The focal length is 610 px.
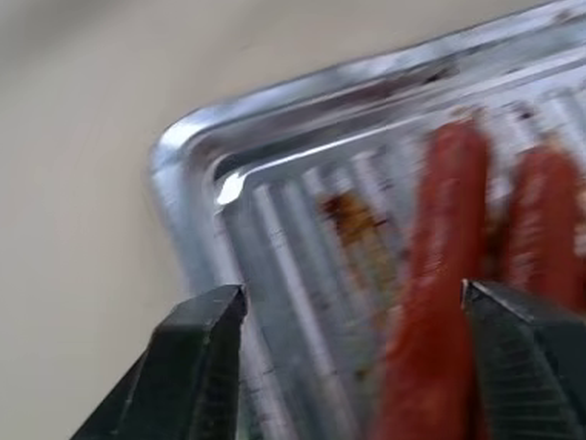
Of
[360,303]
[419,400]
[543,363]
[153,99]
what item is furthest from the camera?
[153,99]

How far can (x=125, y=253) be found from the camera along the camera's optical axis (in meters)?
0.147

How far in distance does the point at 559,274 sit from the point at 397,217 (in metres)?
0.040

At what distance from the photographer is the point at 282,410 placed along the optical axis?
0.425 ft

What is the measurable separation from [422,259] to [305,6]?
98 millimetres

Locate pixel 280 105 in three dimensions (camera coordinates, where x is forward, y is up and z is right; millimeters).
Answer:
(157, 29, -3)

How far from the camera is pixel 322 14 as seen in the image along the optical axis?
0.616 ft

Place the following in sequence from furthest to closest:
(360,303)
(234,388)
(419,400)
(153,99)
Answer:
1. (153,99)
2. (360,303)
3. (419,400)
4. (234,388)

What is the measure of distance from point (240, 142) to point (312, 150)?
0.018 meters

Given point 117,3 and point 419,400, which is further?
point 117,3

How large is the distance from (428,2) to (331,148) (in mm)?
65

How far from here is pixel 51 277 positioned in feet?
0.474

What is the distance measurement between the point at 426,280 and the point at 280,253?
3.7cm

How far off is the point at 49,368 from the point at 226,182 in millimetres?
58

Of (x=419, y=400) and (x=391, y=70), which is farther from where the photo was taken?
(x=391, y=70)

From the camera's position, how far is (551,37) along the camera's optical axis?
0.165 metres

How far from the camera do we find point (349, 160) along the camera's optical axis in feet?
0.509

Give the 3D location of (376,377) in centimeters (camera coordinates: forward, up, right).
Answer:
(13.1, -3.5, 1.8)

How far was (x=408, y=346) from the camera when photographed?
0.120 meters

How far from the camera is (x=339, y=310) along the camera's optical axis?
0.140 metres

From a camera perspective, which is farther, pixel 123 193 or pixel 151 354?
pixel 123 193

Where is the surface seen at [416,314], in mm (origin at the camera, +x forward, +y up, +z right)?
(123, -19, 25)

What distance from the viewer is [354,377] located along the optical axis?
0.132m
